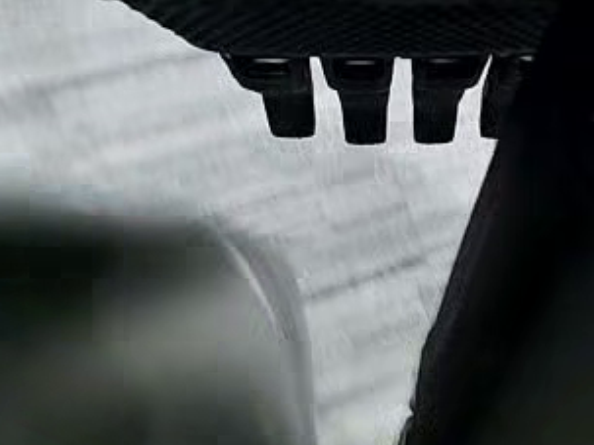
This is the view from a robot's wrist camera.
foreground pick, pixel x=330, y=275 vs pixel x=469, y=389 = pixel x=469, y=389
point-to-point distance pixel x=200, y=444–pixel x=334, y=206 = 51.8 centimeters
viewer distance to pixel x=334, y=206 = 63.1 centimeters
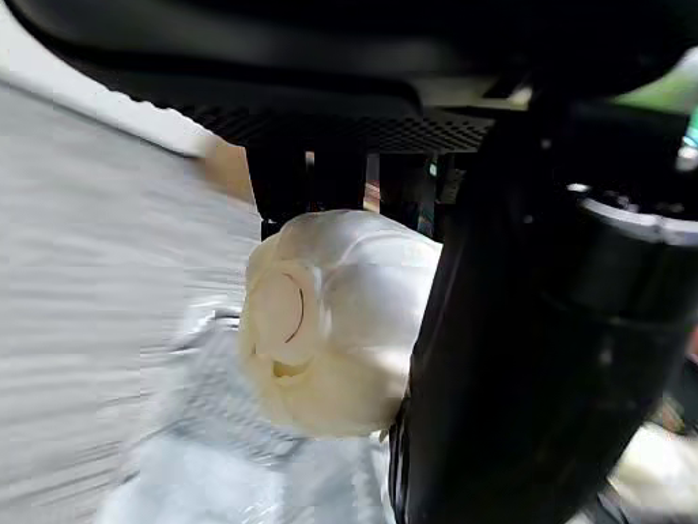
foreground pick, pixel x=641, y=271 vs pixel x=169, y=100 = pixel x=641, y=271
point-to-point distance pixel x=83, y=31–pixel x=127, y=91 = 1.1 centimeters
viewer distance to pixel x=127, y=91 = 6.4 centimeters
